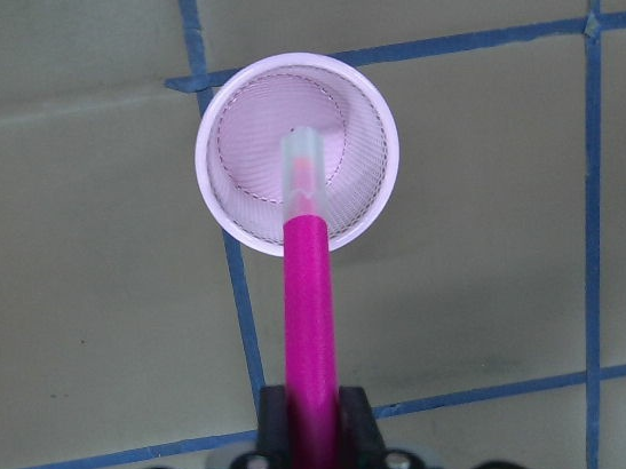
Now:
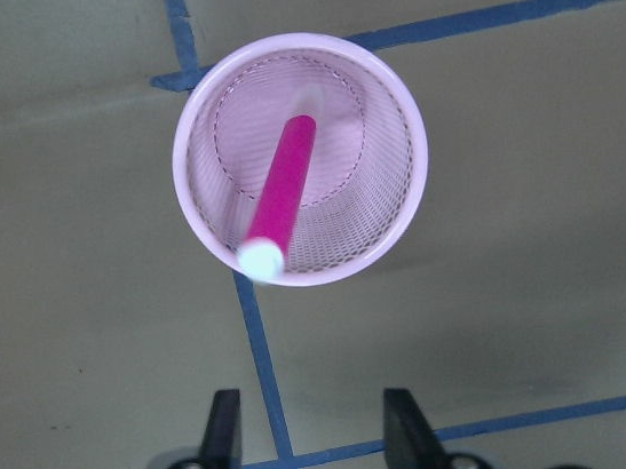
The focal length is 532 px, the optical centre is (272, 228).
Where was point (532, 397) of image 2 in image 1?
[483, 374]
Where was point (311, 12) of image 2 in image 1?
[305, 31]
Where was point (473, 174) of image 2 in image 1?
[435, 175]
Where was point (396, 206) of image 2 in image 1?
[373, 187]
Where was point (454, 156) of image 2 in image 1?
[420, 159]
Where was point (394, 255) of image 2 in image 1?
[367, 243]
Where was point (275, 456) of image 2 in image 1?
[255, 426]
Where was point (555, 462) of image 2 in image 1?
[503, 435]
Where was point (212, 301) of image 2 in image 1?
[207, 279]
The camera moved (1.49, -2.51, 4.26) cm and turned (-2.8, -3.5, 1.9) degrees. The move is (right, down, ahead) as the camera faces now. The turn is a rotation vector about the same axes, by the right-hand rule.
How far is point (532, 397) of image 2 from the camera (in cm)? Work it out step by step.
Same point in image 1: (483, 374)
Lens distortion: small
Corrected for the turn = (483, 374) rotated by (2.8, 3.5, -1.9) degrees = (523, 342)
Shift in y = 342 - 397 = -55 px
Pixels from centre = 342 - 228 = 114 px
Depth = (focal length * move down - pixels from centre * move ahead) / shift = (532 * (-2.51) - 114 * 4.26) / (-55) = (-1335.32 - 485.64) / (-55) = -1820.96 / (-55) = 33.1 cm
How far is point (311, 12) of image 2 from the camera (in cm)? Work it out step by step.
Same point in image 1: (305, 31)
Lens distortion: small
Corrected for the turn = (305, 31) rotated by (2.8, 3.5, -1.9) degrees = (332, -2)
Shift in x = 332 - 311 = 21 px
Pixels from centre = 332 - 272 = 60 px
Depth = (focal length * move right - pixels from centre * move ahead) / shift = (532 * 1.49 - 60 * 4.26) / 21 = (792.68 - 255.6) / 21 = 537.08 / 21 = 25.6 cm
